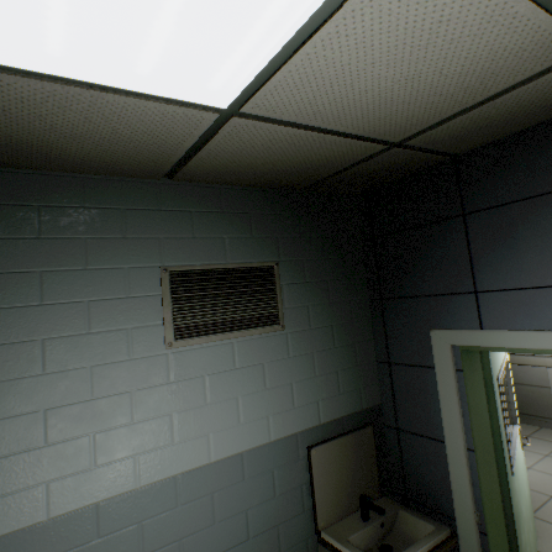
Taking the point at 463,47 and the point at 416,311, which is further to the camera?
the point at 416,311

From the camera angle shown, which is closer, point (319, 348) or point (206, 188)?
point (206, 188)

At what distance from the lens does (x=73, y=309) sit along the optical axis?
2.14 meters

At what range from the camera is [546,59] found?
1.34 metres

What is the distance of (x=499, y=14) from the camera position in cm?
108

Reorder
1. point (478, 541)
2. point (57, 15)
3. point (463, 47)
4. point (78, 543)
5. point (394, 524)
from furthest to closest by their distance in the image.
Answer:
point (394, 524) > point (478, 541) > point (78, 543) > point (463, 47) > point (57, 15)

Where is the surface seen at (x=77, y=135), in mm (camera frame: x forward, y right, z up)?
(1732, -837, 609)

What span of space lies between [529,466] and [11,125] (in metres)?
6.32

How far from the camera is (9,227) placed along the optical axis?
6.68 feet

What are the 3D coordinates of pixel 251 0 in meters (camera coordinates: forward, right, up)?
(0.99, -0.06, 0.72)

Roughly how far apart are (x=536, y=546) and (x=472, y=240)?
313 cm

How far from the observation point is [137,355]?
7.47 ft

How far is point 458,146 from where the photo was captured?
2206 mm

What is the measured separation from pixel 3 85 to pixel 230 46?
76 centimetres

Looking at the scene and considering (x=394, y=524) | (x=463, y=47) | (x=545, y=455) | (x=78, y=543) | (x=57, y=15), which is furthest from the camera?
(x=545, y=455)

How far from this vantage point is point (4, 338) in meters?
2.00

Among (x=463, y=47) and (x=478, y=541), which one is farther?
(x=478, y=541)

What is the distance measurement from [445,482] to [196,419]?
1698mm

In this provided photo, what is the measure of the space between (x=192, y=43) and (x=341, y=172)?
5.16 ft

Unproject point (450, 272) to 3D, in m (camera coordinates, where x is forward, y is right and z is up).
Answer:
(2.49, 1.14, 0.03)

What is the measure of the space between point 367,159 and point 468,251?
0.85 meters

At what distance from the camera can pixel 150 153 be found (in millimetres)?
1993

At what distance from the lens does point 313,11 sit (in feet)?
3.42
